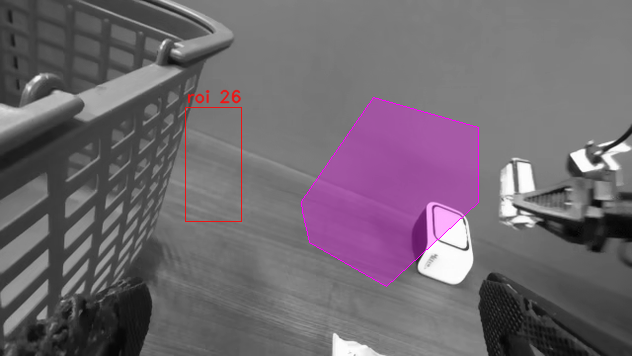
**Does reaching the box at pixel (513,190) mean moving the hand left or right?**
Easy: right.

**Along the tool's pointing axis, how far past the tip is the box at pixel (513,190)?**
Around 32.2 cm forward.

